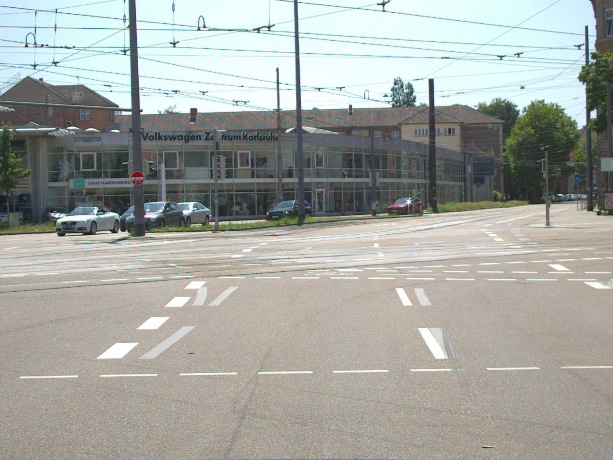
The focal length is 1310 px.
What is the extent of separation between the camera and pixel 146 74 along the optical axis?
5567 centimetres

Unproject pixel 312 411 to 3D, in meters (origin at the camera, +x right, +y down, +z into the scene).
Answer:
(0.04, 1.34, 9.81)

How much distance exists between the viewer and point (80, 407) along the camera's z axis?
10092mm

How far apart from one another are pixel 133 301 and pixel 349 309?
11.0ft

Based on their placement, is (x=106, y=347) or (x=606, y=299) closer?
(x=106, y=347)

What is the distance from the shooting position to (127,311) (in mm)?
18329

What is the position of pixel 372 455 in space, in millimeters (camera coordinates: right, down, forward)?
(409, 1374, 8069)

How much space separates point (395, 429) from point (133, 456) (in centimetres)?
196

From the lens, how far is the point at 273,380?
1149 centimetres

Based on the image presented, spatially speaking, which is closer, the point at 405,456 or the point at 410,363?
the point at 405,456

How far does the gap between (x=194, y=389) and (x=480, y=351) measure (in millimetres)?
3843

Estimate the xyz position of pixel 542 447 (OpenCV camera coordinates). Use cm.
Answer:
(149, 136, 829)

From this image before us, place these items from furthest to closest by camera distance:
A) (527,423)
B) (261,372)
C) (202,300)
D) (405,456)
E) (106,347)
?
(202,300)
(106,347)
(261,372)
(527,423)
(405,456)

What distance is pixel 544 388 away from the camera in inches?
433

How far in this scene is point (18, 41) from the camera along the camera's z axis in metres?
31.6

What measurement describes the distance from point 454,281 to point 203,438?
15.2m

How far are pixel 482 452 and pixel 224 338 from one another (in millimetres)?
7066

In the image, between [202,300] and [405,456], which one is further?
[202,300]

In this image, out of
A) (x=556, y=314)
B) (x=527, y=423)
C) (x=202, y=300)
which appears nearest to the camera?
(x=527, y=423)

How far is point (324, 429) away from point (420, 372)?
3.22m

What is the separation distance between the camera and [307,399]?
410 inches

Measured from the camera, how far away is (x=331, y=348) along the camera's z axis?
1388cm

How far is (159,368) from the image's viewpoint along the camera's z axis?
1227 cm
